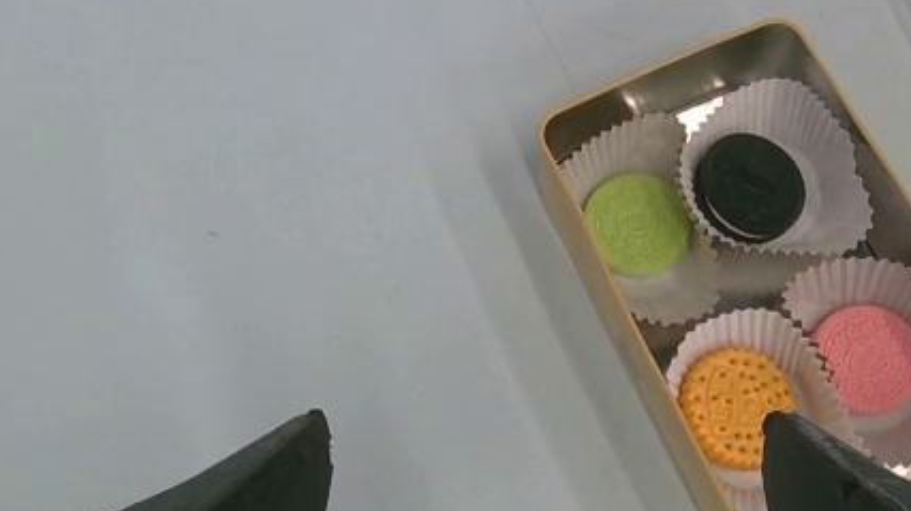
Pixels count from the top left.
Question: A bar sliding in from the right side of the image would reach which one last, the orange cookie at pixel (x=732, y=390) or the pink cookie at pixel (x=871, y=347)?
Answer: the orange cookie

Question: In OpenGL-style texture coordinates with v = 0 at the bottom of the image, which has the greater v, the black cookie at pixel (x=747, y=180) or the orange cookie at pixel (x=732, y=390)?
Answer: the black cookie

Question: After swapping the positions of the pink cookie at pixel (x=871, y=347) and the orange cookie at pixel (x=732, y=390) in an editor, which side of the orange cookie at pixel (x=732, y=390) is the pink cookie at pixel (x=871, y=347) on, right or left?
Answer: left

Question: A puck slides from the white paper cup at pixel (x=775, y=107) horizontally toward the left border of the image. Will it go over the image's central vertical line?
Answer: yes

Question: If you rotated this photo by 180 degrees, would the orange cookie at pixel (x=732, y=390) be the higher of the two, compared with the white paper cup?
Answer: yes

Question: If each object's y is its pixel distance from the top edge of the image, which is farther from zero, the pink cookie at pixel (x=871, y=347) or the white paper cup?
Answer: the pink cookie

